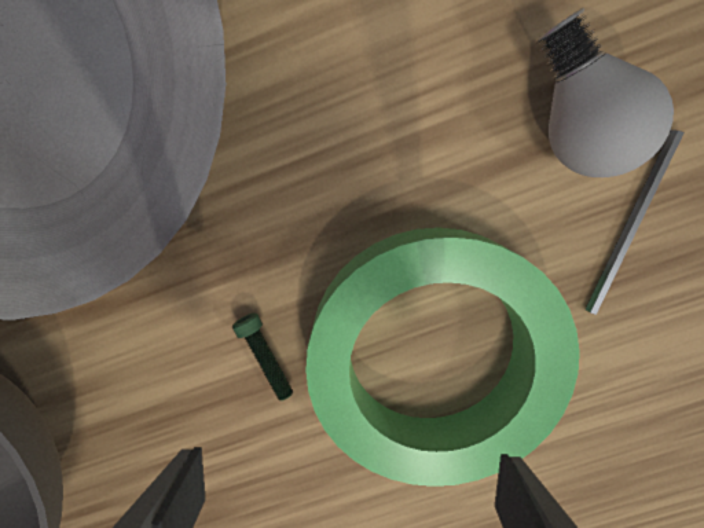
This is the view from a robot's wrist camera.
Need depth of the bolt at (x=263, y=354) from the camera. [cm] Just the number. 18
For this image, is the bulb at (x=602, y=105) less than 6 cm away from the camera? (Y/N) N
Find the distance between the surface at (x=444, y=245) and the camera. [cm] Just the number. 16
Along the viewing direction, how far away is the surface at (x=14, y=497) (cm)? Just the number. 21
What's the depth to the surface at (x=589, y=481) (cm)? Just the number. 21
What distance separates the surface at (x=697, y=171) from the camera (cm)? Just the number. 17
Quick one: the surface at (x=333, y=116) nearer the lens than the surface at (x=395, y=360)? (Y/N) Y
